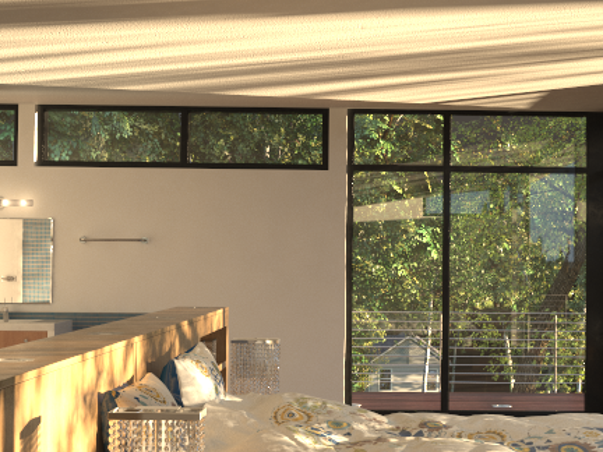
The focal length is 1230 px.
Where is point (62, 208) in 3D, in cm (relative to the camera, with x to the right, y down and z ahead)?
(-188, -14, 997)

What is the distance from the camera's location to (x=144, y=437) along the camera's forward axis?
3.31 m

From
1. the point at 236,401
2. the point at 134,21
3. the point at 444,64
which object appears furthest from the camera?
the point at 444,64

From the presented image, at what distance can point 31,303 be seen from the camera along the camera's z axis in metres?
9.95

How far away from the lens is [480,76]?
667 centimetres

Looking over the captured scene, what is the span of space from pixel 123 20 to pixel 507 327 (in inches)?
249

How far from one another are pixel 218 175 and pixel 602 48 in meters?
4.32

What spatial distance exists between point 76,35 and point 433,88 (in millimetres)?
3054

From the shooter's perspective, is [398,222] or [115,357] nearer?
[115,357]

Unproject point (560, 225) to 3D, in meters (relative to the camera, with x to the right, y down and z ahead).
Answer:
(2.09, -0.01, 9.84)

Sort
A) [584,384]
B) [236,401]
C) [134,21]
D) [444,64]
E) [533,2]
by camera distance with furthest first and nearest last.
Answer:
[584,384]
[444,64]
[236,401]
[533,2]
[134,21]

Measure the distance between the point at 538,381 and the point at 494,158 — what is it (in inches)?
72.4

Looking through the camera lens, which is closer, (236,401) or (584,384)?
(236,401)

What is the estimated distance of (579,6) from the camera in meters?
4.95

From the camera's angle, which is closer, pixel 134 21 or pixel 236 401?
pixel 134 21

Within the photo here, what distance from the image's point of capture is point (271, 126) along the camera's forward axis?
9981 millimetres

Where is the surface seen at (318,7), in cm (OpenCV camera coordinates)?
(6, -76, 432)

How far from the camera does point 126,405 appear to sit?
4.04m

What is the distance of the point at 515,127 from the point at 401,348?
6.60ft

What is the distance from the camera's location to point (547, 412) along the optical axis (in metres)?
9.81

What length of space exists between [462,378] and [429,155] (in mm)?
1822

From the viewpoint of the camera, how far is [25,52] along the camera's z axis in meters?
4.44

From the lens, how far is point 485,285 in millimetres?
9870
